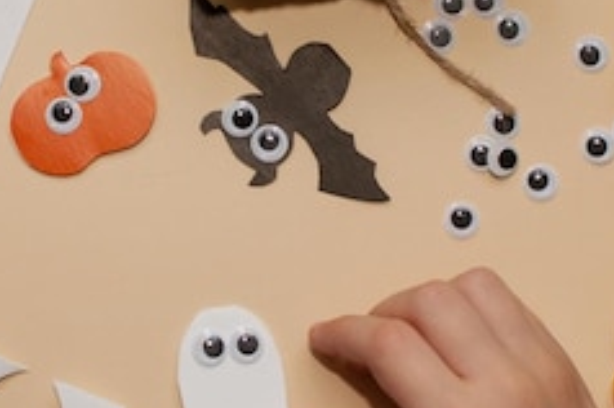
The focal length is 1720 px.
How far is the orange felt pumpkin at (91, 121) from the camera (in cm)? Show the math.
Opposite edges: (10, 114), (157, 114)
Physical size: about 3.9 cm
Apparent size = 157 - 10 = 147 px
Depth = focal length * physical size / apparent size = 1720 * 3.9 / 147 = 45.6 cm
